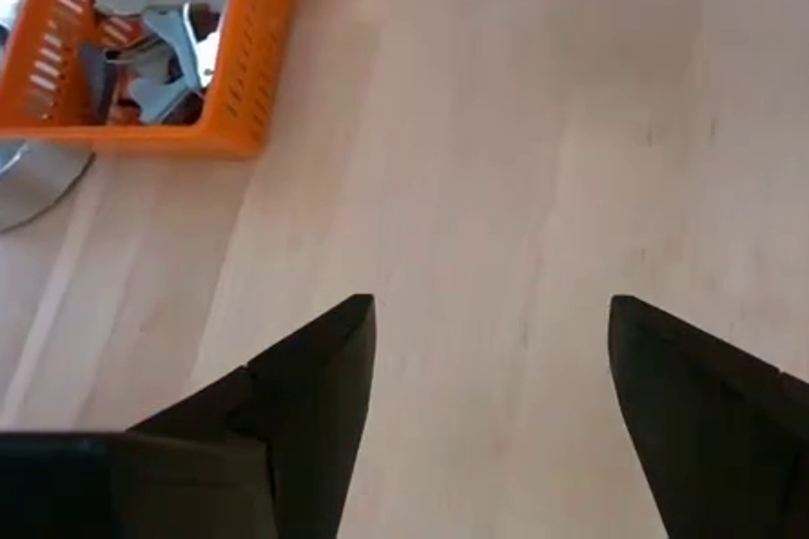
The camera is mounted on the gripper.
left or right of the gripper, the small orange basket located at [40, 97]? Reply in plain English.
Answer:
To bring the tool in line with the small orange basket located at [40, 97], nudge it left.
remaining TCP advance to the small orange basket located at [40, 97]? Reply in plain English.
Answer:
Along where the gripper points, the separation between its tips and the small orange basket located at [40, 97] is 173 millimetres.
